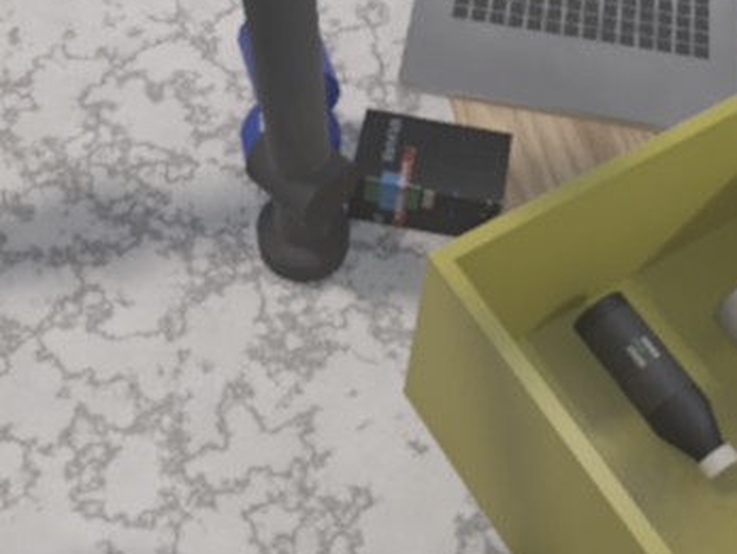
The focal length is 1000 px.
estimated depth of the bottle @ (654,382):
30.5 in
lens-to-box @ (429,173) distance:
33.4 in
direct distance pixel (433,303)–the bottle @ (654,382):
8.9 in
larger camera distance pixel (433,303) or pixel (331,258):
pixel (331,258)
